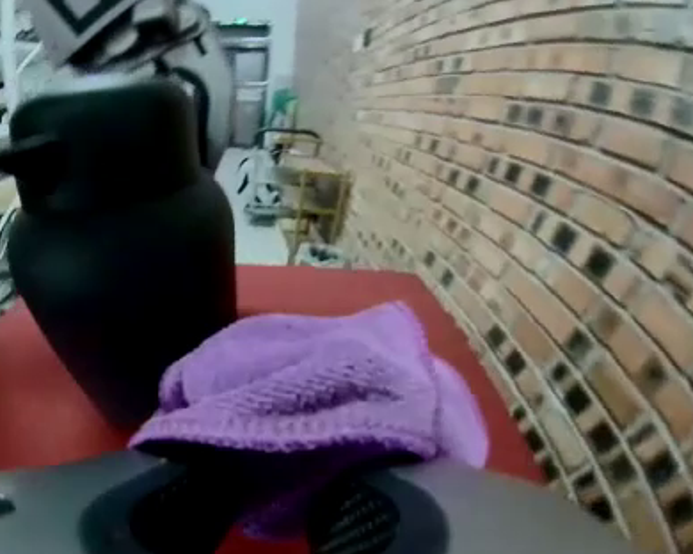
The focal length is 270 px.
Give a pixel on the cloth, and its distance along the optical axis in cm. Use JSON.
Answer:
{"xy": [308, 389], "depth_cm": 7.1}

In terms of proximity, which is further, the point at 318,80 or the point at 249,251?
the point at 318,80

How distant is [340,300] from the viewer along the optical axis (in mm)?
350

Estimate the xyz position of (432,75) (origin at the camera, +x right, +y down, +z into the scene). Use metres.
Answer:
(0.306, -0.629, 0.767)

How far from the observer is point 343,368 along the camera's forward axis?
0.082m

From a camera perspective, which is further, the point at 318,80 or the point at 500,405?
the point at 318,80

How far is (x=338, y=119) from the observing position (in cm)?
176.4

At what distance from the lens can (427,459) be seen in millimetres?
74

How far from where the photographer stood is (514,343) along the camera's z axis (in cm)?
52.2

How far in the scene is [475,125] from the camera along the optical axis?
2.057ft

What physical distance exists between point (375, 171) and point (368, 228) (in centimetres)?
26.0

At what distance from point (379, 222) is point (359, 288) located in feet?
2.734

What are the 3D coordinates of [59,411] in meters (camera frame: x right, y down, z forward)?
(-0.231, 0.116, 0.124)

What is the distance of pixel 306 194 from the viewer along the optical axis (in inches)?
64.66

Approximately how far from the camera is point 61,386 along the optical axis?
14.1 cm

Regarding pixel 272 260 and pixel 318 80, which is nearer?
pixel 272 260

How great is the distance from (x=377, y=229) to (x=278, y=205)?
1.402 m

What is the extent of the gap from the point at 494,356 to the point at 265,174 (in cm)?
207.5
